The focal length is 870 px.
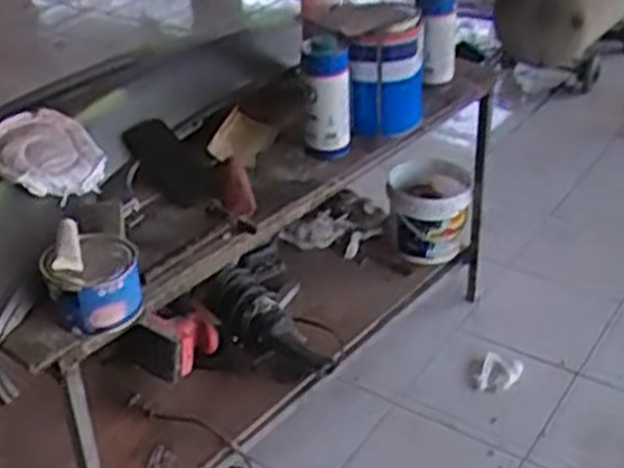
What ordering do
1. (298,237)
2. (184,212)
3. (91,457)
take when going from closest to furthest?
(91,457) → (184,212) → (298,237)

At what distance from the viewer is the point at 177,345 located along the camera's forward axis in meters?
1.751

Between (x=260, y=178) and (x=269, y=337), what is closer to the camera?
(x=260, y=178)

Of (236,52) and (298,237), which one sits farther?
(298,237)

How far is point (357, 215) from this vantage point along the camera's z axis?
2.318m

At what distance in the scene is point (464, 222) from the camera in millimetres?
2118

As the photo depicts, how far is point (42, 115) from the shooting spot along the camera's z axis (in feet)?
4.605

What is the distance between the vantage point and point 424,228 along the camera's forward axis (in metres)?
2.107

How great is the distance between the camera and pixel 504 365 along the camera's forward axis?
79.52 inches

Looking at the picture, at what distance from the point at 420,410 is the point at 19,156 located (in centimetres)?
102.8

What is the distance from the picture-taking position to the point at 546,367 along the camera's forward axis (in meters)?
2.090

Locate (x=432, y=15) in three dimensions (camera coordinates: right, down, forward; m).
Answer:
(0.242, -0.438, 1.750)

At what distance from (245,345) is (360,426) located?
0.303m

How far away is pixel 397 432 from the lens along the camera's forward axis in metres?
1.868

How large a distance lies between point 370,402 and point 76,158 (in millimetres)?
885

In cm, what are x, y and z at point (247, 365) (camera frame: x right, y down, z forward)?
(-13.1, 26.6, 176.5)

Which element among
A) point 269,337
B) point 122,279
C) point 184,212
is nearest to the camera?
point 122,279

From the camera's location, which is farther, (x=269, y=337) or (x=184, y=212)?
(x=269, y=337)

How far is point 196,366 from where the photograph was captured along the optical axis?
178.2cm

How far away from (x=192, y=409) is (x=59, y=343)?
1.729 ft

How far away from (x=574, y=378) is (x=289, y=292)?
2.291ft

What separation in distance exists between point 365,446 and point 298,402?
17.6cm

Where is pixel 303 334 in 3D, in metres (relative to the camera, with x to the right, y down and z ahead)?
(-0.019, 0.214, 1.862)
